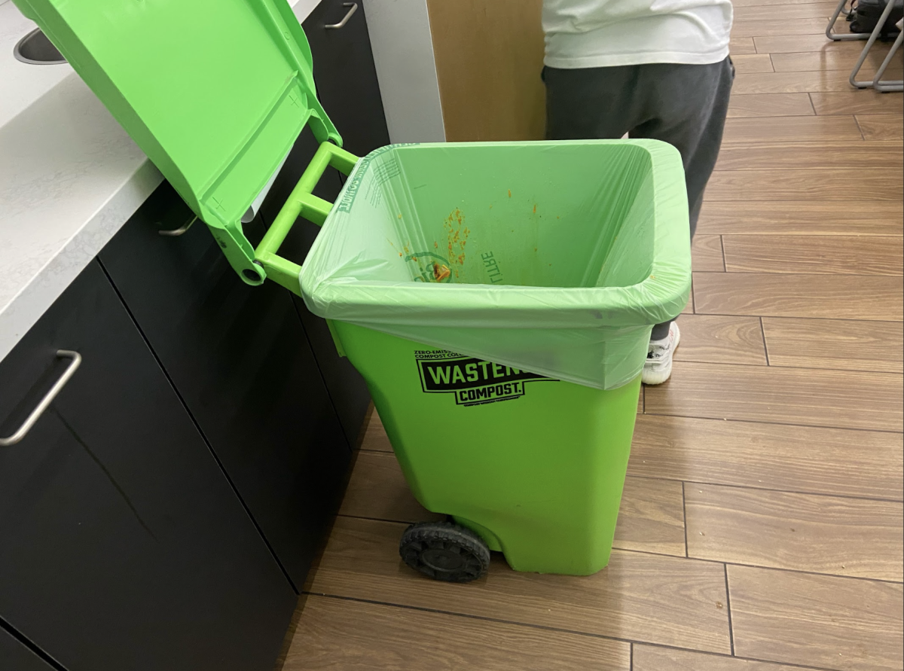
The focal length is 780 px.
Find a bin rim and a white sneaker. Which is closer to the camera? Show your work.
Bin rim: pixel (521, 298), depth ≈ 122.0 cm
White sneaker: pixel (661, 357), depth ≈ 219.1 cm
Compare the depths: 122.0 < 219.1
Answer: bin rim
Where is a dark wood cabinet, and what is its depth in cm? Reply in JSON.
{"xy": [236, 373], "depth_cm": 150.2}
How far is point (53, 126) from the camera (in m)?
1.343
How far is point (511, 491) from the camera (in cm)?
160.1
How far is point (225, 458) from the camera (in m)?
1.490
